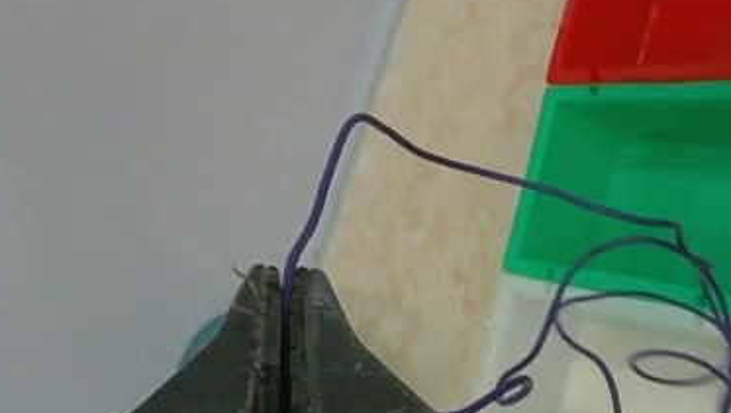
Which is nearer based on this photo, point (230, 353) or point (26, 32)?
point (230, 353)

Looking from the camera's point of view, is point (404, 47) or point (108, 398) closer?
point (108, 398)

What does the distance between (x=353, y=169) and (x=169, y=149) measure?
17.3cm

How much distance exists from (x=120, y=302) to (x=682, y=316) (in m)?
0.437

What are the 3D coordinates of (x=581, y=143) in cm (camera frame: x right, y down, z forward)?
(13.5, -4.0, 55.0)

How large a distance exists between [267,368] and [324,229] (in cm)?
68.1

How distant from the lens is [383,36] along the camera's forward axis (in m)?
0.793

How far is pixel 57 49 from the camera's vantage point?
2.019 feet

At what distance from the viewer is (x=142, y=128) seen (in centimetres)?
67.0

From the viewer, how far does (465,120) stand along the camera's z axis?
690 millimetres

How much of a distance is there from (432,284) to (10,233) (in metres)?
0.324

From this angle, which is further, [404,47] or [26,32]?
[404,47]

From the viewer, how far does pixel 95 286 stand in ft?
2.192

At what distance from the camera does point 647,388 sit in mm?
526

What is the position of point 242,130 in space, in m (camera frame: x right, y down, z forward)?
(-0.109, -0.067, 0.731)

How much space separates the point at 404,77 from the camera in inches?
29.77

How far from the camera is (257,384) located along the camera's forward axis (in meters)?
0.091

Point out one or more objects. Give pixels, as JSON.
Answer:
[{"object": "curly purple cable", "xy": [620, 255]}]
